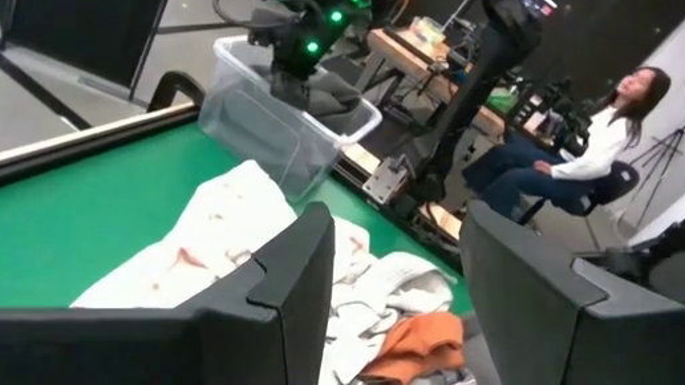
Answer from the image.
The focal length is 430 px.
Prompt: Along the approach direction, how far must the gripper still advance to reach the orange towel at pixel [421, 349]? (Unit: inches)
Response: 10.0 inches.

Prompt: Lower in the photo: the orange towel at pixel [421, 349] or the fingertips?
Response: The orange towel at pixel [421, 349].

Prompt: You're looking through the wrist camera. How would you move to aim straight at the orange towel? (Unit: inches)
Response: Right 2.3 inches, down 11.6 inches.

